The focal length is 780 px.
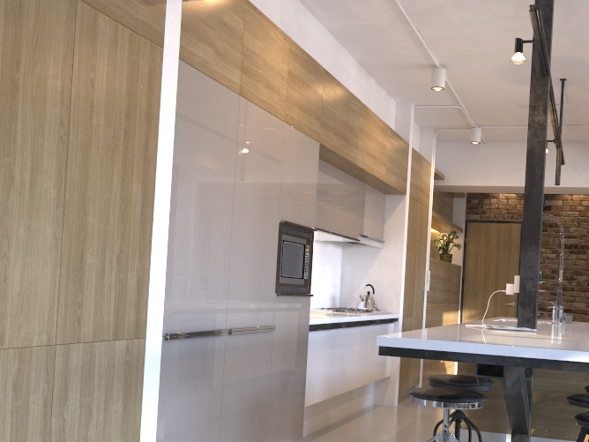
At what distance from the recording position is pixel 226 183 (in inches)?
149

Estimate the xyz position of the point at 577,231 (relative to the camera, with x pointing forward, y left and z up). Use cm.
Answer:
(1023, -376, -14)

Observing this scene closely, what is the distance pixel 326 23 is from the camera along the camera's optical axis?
5.42 metres

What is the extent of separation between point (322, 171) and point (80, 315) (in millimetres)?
3172

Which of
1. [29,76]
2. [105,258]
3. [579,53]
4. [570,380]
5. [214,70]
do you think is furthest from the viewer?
[579,53]

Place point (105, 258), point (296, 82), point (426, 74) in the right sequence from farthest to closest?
point (426, 74)
point (296, 82)
point (105, 258)

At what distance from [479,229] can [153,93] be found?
8152 millimetres

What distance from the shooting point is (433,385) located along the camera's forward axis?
4024 millimetres

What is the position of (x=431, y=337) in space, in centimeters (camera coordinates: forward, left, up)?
(291, -52, -44)

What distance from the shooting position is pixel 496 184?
895 cm

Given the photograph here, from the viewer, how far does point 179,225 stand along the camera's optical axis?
337 cm

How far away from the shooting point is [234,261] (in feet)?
12.8

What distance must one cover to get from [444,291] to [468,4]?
515 centimetres

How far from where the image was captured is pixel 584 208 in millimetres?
10230

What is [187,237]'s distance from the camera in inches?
135

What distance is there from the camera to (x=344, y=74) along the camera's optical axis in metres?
5.96

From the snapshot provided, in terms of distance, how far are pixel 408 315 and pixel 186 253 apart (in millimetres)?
4549

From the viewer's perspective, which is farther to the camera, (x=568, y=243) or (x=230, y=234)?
(x=568, y=243)

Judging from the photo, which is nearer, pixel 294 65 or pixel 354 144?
pixel 294 65

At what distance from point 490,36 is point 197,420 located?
340cm

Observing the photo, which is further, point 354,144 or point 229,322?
point 354,144

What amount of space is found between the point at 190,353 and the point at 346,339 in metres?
2.56

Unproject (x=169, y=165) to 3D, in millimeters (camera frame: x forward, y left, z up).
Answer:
(3291, 513, 227)
